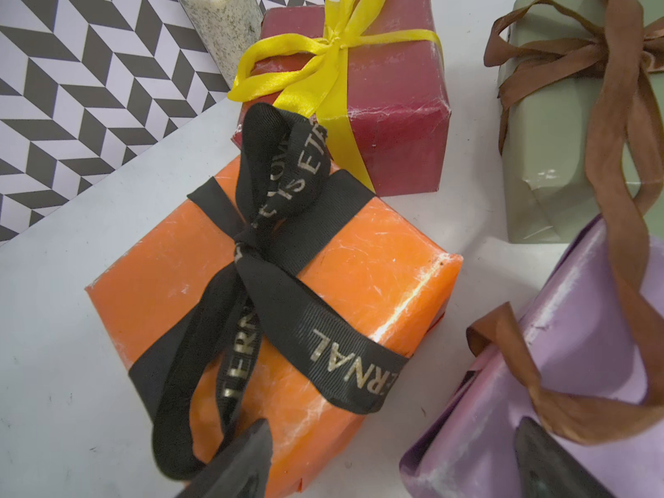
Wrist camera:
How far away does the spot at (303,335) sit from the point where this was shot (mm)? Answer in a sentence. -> Looking through the camera, the spot at (303,335) is about 105 millimetres away.
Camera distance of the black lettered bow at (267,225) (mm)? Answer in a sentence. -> The black lettered bow at (267,225) has a depth from the camera of 129 millimetres.
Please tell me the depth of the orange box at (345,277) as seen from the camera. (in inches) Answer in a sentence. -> Looking through the camera, the orange box at (345,277) is about 4.7 inches away.
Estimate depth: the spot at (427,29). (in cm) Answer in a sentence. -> The distance between the lens and the spot at (427,29) is 18.8 centimetres.
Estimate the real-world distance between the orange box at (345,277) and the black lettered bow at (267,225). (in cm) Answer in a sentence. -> Taking depth into account, the orange box at (345,277) and the black lettered bow at (267,225) are 4.2 centimetres apart.
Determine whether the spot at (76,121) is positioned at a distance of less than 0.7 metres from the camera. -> Yes
